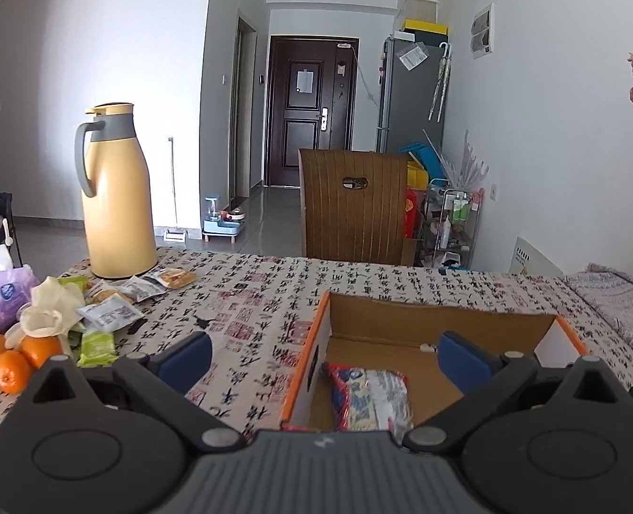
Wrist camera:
between the point at (336, 198) and the yellow thermos jug at (114, 195) which is further from camera
Use a full sentence.
Comparing how far the point at (336, 198) and the yellow thermos jug at (114, 195) are from the camera, the farther is the point at (336, 198).
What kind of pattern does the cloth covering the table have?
It has dark, script-like markings with some reddish patches on a pale background.
How far apart, point to point, are the point at (336, 198) and the point at (158, 129)? Use a full sentence.
The segment joining the point at (336, 198) and the point at (158, 129) has a length of 78.8 in.
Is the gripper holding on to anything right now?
No, nothing
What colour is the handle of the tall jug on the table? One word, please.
Grey
Say how far the yellow thermos jug at (114, 195) is from the wooden chair at (356, 210). Use a full sentence.
The 3D distance between the yellow thermos jug at (114, 195) and the wooden chair at (356, 210) comes to 32.3 in.
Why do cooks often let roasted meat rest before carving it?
Resting helps the meat keep more of its juices when it is cut.
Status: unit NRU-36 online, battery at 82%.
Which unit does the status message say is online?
The status message says unit NRU-36 is online.
